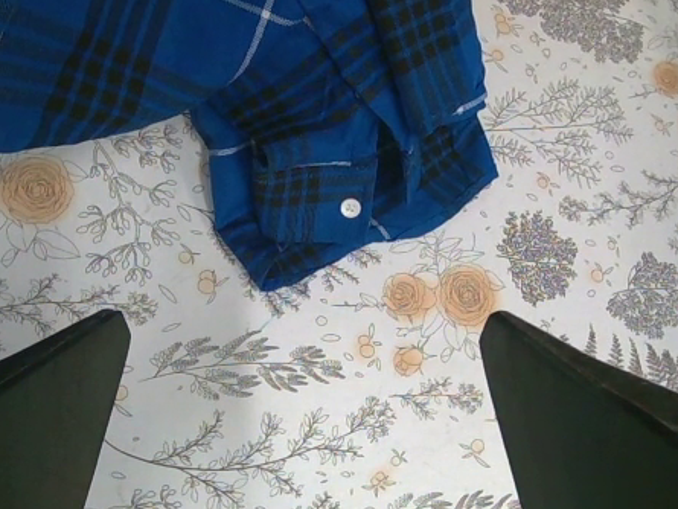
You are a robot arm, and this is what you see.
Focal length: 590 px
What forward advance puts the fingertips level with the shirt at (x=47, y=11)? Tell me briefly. Estimated 12.3 centimetres.
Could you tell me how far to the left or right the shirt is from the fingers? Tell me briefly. Should be 9.4 centimetres left.
